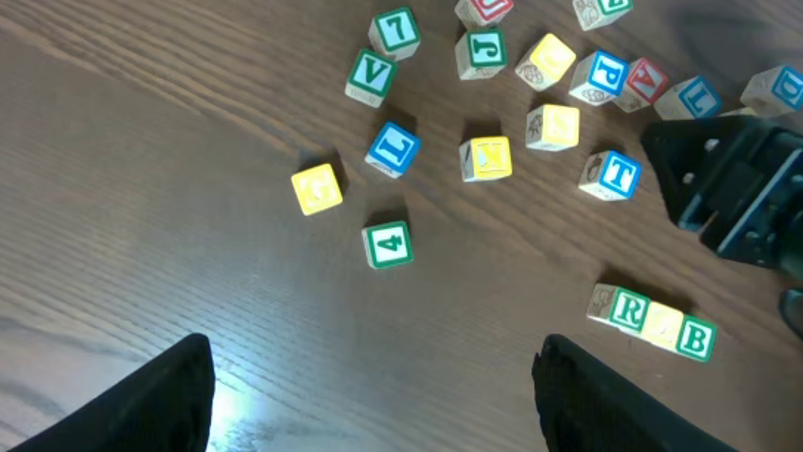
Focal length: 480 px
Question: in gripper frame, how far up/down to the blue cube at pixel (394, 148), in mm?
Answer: down 56 mm

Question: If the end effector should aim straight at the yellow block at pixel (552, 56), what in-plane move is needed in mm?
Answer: right 144 mm, up 2 mm

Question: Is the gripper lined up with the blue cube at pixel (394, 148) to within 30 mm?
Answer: no

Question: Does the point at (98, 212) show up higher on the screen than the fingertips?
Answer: yes

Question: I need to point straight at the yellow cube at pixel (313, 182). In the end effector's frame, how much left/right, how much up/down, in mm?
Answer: left 42 mm, down 74 mm

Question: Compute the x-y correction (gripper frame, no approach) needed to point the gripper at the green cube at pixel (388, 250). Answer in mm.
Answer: right 13 mm, down 120 mm

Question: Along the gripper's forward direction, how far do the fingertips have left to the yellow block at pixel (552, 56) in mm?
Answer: ~318 mm

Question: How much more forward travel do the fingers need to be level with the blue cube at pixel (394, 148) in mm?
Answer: ~265 mm

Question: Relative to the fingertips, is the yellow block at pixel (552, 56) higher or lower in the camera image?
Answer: higher

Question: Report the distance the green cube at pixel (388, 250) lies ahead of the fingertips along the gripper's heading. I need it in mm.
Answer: ~226 mm

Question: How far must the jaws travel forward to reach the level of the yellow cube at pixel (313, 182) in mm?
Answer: ~246 mm

